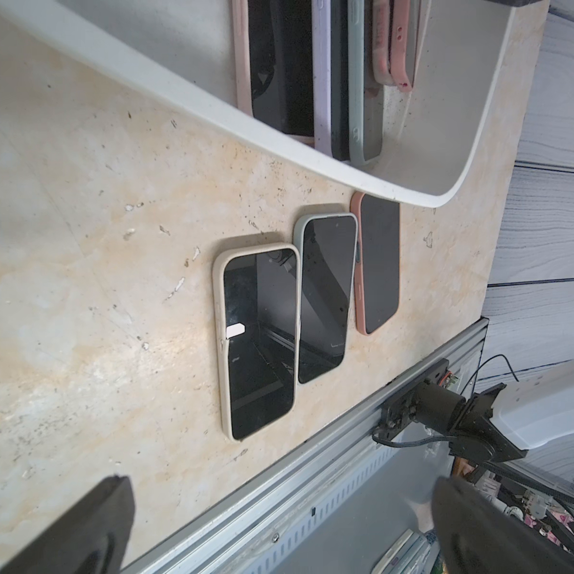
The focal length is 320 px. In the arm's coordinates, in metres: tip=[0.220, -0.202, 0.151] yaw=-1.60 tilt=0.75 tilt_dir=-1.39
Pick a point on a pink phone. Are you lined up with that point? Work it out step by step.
Pink phone: pixel (378, 34)
Where the gripper would land, going straight down: (119, 336)
Offset right in the image: about 0.182 m
Offset up in the image: about 0.170 m
Image right, in the arm's axes = (cos(yaw), sin(yaw)) = (cos(-1.60), sin(-1.60)) = (-0.029, -1.000)
Image up, in the arm's axes = (-sin(yaw), cos(yaw)) = (1.000, -0.029)
Move = offset right * image right + offset up * image up = 0.182 * (-0.029, -1.000) + 0.170 * (1.000, -0.029) = (0.165, -0.187) m
New position = tip + move = (0.220, -0.202) + (0.165, -0.187) = (0.385, -0.389) m
Length of the move = sqrt(0.165^2 + (-0.187)^2) = 0.249 m
Lined up (within 0.02 m)? 0.249 >= 0.02, so no
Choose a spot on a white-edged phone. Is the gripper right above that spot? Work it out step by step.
White-edged phone: pixel (257, 273)
Where the gripper would land, going straight down: (119, 336)
Offset right in the image: about 0.096 m
Offset up in the image: about 0.022 m
Image right, in the arm's axes = (cos(yaw), sin(yaw)) = (cos(-1.60), sin(-1.60)) = (-0.029, -1.000)
Image up, in the arm's axes = (-sin(yaw), cos(yaw)) = (1.000, -0.029)
Move = offset right * image right + offset up * image up = 0.096 * (-0.029, -1.000) + 0.022 * (1.000, -0.029) = (0.019, -0.097) m
New position = tip + move = (0.220, -0.202) + (0.019, -0.097) = (0.239, -0.299) m
Length of the move = sqrt(0.019^2 + (-0.097)^2) = 0.099 m
Lined up (within 0.02 m)? 0.099 >= 0.02, so no
